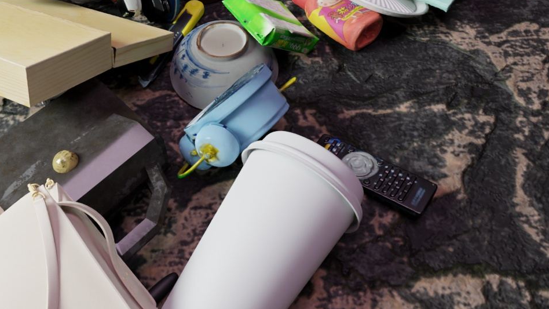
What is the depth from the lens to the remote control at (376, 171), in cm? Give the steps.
Edges: (317, 141), (432, 199)
Physical span across the view ≈ 14.3 cm
Span in the image = √((432 − 317)² + (199 − 141)²) = 129 px
Focal length ≈ 530 px
Distance from the camera = focal length × physical span ÷ span in the image = 530 × 14.3 ÷ 129 = 58.8 cm
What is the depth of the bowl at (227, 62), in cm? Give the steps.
Edges: (172, 86), (272, 48)
Physical span across the view ≈ 13.8 cm
Span in the image = √((272 − 172)² + (86 − 48)²) = 107 px
Distance from the camera = focal length × physical span ÷ span in the image = 530 × 13.8 ÷ 107 = 68.4 cm
